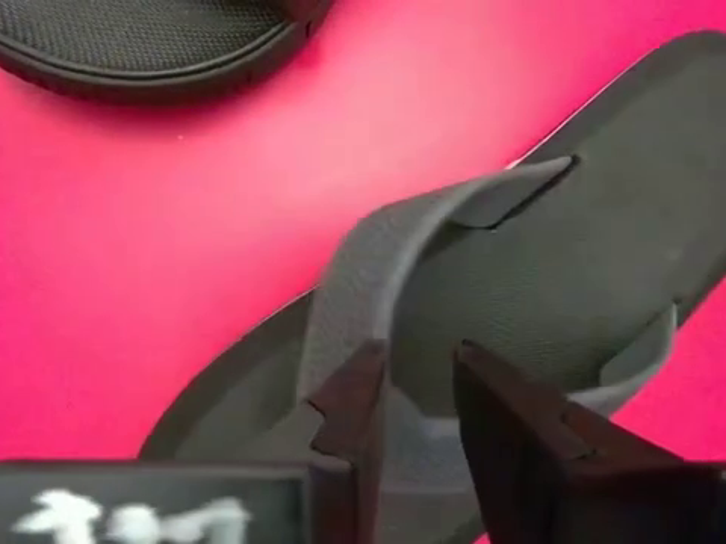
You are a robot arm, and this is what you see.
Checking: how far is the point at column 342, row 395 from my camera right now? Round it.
8 centimeters
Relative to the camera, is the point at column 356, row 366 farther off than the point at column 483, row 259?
No
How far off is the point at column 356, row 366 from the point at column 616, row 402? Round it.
12 centimeters
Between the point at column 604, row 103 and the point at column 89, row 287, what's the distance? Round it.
20 centimeters
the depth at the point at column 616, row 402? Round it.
16 centimeters
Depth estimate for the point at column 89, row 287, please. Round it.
18 centimeters
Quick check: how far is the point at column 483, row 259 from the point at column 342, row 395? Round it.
11 centimeters
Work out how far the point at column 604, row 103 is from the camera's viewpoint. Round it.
18 centimeters
